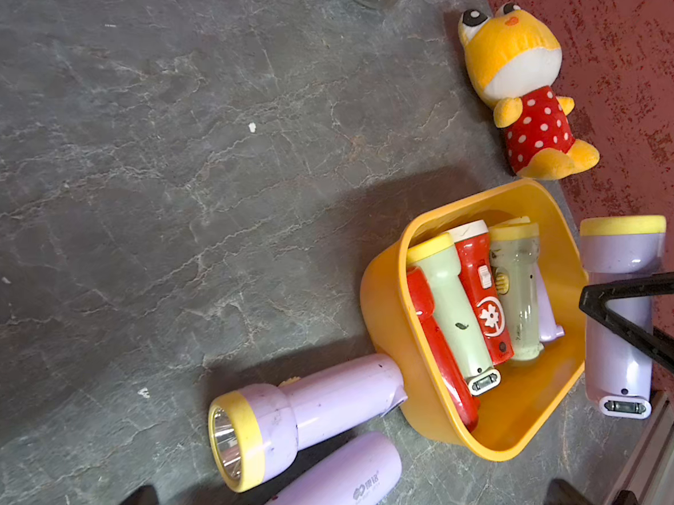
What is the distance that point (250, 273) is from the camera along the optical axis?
0.254 m

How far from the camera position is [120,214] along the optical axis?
0.223m

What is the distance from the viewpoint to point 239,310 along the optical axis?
242 mm

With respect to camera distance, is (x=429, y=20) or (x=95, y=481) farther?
(x=429, y=20)

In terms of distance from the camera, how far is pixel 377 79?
0.388 metres

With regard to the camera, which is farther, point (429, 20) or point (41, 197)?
point (429, 20)

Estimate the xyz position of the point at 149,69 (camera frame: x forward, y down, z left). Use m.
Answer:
(0.261, -0.109, 0.119)

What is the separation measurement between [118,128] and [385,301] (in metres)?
0.189

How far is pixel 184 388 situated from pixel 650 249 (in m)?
0.286

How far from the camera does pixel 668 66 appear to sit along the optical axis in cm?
48.5

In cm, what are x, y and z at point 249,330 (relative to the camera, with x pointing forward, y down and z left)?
(24.1, 4.6, 5.4)

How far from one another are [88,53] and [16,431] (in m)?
0.198

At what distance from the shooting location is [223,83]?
0.289 m

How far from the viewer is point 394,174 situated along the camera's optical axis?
360 millimetres

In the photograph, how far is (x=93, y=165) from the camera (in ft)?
0.737

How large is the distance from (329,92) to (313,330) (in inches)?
7.79

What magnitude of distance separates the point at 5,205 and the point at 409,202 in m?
0.282

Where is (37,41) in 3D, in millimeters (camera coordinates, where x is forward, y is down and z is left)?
(230, -109, 166)

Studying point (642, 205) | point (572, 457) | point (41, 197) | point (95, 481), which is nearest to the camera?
point (95, 481)

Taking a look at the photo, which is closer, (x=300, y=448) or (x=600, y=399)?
(x=300, y=448)

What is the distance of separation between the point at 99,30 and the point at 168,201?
107 mm

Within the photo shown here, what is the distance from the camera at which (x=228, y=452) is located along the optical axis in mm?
198

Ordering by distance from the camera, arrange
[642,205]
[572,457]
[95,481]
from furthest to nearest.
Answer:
[642,205], [572,457], [95,481]
